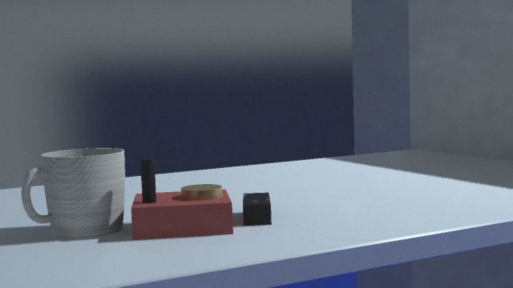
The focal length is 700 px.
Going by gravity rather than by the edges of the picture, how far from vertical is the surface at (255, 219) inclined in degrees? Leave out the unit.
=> 0
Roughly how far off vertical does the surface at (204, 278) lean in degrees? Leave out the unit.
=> 0
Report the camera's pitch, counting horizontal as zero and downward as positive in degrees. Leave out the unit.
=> 6
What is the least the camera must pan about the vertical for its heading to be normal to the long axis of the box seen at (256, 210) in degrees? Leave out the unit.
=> 89
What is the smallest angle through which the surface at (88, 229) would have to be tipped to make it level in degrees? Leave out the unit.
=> 82
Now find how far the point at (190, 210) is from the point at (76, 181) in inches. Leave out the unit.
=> 5
